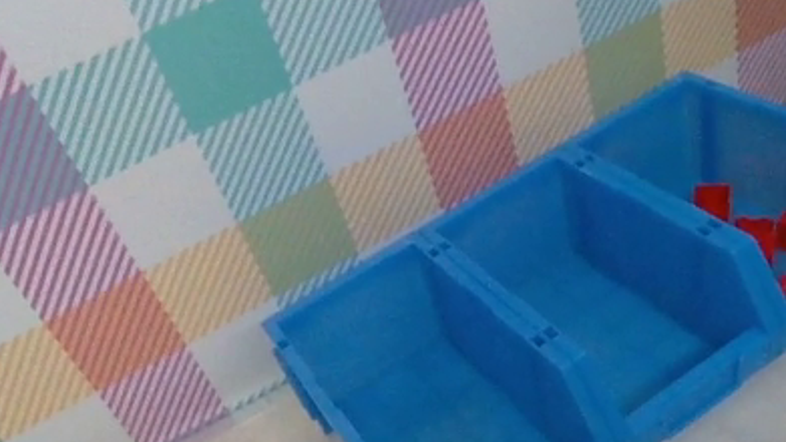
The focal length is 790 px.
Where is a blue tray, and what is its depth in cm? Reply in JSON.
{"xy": [602, 402], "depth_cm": 52.3}
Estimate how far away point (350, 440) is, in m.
0.522
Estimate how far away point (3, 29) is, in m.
0.521
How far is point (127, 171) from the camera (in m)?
0.604
